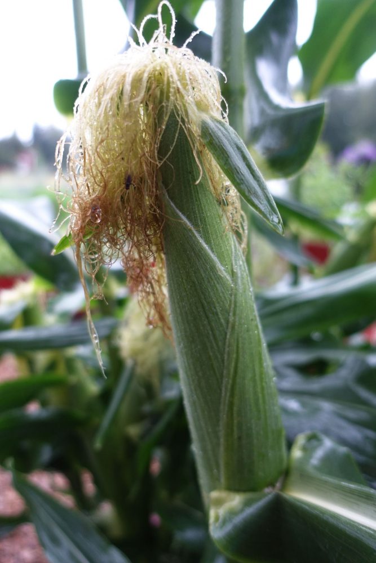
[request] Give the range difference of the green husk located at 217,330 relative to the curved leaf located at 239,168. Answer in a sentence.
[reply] The additional distance from the camera to the green husk located at 217,330, beyond the curved leaf located at 239,168, is 50 mm.
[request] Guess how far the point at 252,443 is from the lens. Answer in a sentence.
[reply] Seen from the camera, the point at 252,443 lies at a depth of 350 mm.
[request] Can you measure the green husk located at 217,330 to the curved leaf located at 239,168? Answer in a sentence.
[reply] The distance from the green husk located at 217,330 to the curved leaf located at 239,168 is 92 mm.
